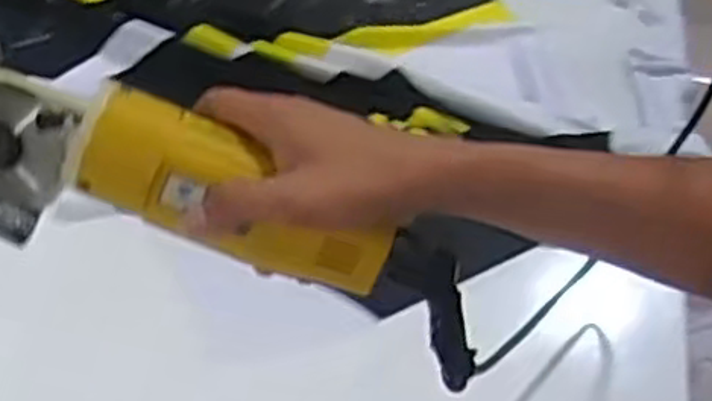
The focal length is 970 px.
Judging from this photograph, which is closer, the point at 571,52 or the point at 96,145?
the point at 96,145

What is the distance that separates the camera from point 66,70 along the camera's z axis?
2.987ft

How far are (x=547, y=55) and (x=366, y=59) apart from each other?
0.584ft

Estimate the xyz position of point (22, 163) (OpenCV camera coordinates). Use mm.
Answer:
(-170, -19, 499)

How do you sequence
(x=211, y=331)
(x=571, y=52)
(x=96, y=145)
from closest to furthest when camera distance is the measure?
(x=96, y=145), (x=211, y=331), (x=571, y=52)

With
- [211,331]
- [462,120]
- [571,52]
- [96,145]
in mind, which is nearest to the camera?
[96,145]

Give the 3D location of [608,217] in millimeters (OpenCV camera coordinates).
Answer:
(132, 9, 502)

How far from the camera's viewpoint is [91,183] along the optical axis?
49.1 cm

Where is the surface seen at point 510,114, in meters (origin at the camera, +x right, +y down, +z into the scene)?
(0.141, -0.078, 0.874)

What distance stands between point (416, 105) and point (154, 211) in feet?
1.29

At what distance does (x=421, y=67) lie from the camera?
0.90m

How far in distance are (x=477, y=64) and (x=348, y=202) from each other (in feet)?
1.54

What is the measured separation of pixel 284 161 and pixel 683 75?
58.9cm

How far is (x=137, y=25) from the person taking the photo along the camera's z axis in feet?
2.96

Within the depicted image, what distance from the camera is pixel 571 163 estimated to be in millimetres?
506

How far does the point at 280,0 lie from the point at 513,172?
1.766ft

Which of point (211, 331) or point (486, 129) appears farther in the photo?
point (486, 129)

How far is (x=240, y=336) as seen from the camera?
0.74 meters

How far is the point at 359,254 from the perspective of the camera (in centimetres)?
51.3

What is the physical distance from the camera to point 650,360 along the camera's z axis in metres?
0.75

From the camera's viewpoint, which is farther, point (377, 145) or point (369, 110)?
point (369, 110)

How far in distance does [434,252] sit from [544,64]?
431 millimetres

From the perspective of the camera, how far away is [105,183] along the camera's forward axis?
49.3 cm
